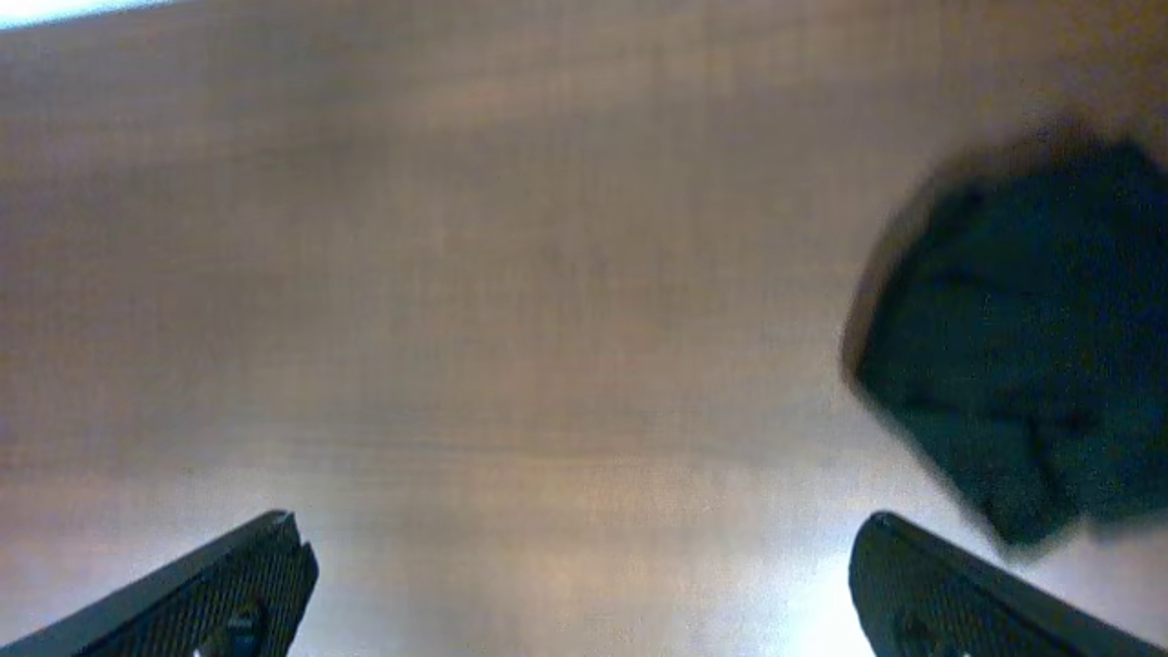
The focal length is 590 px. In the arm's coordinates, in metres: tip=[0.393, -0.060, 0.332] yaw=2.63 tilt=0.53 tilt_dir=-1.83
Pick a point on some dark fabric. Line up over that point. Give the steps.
Dark fabric: pixel (1015, 356)
Going straight down, the gripper lands at: (650, 414)
Offset right in the image ≈ 0.221 m
Offset up in the image ≈ 0.041 m
Image right, in the arm's axes = (cos(yaw), sin(yaw)) = (cos(2.63), sin(2.63)) = (-0.872, 0.490)
Image up, in the arm's axes = (-sin(yaw), cos(yaw)) = (-0.490, -0.872)
Move = offset right * image right + offset up * image up = 0.221 * (-0.872, 0.490) + 0.041 * (-0.490, -0.872) = (-0.213, 0.073) m
Goal = tip + move = (0.393, -0.060) + (-0.213, 0.073) = (0.180, 0.013) m
Distance to move = sqrt((-0.213)^2 + 0.073^2) = 0.225 m
Lined up before the move (within 0.02 m)? 0.225 >= 0.02, so no
